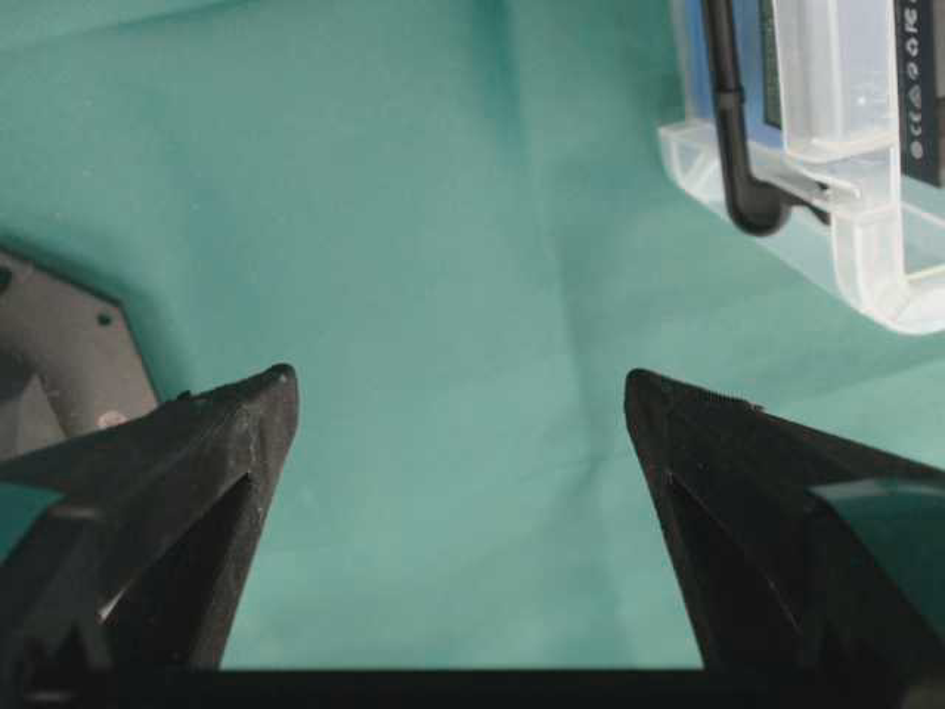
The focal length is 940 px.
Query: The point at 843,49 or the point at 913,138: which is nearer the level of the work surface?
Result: It's the point at 913,138.
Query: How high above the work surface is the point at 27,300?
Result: It's 0.6 in up.
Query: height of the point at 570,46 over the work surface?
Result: It's 0.0 in up.
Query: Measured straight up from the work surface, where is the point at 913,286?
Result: It's 6.4 in up.
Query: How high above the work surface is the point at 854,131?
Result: It's 6.4 in up.
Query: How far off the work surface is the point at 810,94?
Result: It's 6.2 in up.
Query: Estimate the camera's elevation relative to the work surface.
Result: It's 15.2 in up.
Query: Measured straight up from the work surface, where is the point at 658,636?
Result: Its height is 0.0 in.
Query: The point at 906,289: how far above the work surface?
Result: Its height is 6.5 in.
